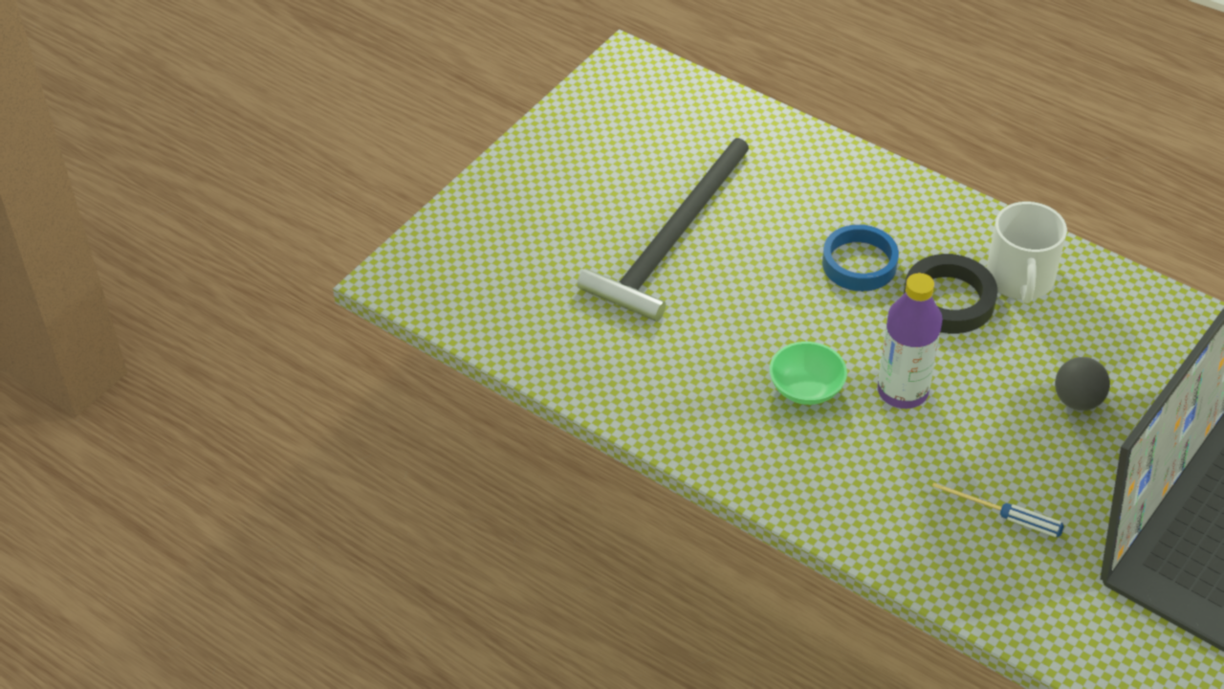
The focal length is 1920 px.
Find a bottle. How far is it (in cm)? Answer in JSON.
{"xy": [910, 345], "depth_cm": 215.2}
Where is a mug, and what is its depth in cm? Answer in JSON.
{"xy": [1026, 250], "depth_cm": 228.5}
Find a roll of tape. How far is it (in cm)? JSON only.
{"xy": [967, 275], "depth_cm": 235.6}
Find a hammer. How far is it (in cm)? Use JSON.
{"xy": [663, 242], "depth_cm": 238.2}
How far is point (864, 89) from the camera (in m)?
3.554
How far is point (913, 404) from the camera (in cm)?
222.9
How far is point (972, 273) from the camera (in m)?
2.348
